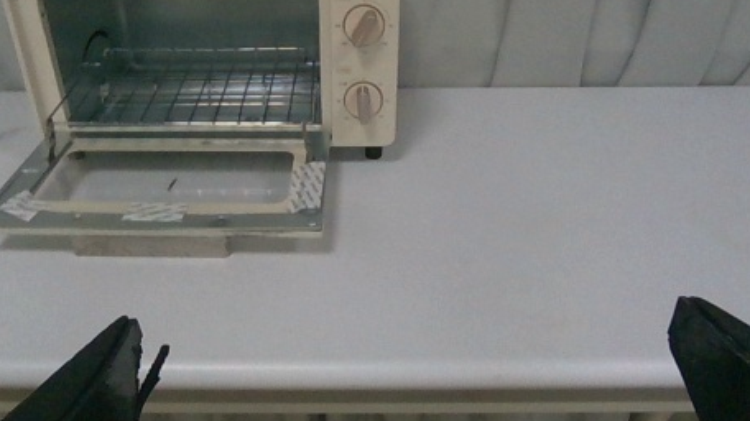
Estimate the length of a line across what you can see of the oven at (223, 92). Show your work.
True size ≈ 34.4 cm
Edges: (28, 92), (395, 92)
Apparent size = 395 − 28 = 367 px
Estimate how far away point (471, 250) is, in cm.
54.6
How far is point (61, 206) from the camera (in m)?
0.538
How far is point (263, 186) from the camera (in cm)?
61.2
